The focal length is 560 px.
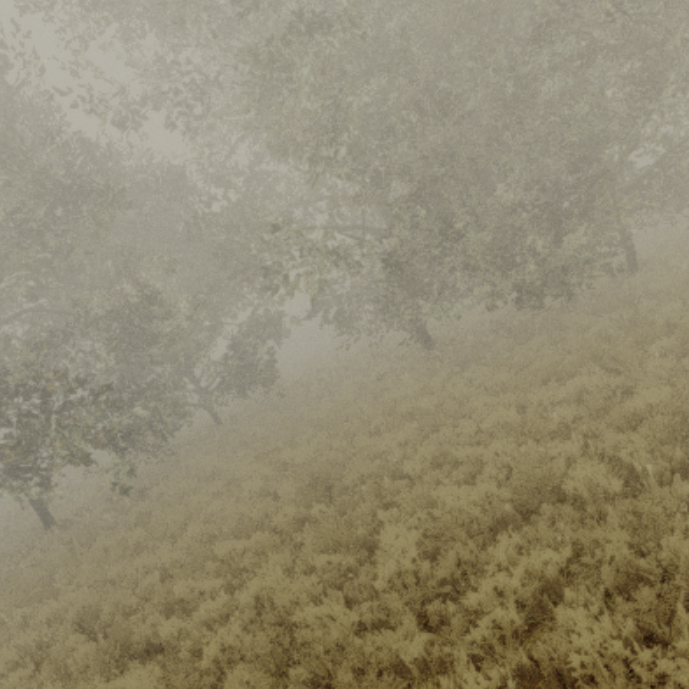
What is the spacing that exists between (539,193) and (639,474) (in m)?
10.0

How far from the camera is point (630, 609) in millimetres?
4493

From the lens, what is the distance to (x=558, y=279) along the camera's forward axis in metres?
14.8

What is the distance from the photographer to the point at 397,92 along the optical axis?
15333mm

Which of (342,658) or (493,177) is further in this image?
(493,177)

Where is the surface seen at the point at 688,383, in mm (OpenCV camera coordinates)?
(5113, 610, 8238)

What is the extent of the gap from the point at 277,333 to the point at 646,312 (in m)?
15.6

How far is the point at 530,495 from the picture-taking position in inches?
272

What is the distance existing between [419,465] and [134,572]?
19.1 ft

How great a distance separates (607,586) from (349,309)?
64.9 feet

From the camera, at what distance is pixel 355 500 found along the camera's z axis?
9.40 m

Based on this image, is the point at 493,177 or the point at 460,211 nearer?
the point at 460,211

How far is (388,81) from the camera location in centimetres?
1460

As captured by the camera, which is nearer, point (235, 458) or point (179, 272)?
point (235, 458)

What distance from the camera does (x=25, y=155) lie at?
46.6 feet

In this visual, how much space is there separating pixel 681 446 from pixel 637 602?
3140 millimetres

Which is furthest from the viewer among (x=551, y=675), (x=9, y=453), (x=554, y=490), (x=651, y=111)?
(x=651, y=111)

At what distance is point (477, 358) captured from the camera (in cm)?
1642

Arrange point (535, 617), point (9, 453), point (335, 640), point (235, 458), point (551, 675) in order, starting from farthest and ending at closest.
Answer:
point (235, 458)
point (9, 453)
point (335, 640)
point (535, 617)
point (551, 675)

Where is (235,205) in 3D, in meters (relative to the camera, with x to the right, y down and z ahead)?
(-3.51, -4.36, 19.09)

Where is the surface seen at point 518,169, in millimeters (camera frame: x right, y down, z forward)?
(4152, -4065, 13959)

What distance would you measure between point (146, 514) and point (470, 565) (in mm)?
11662

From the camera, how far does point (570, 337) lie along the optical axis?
13939 millimetres
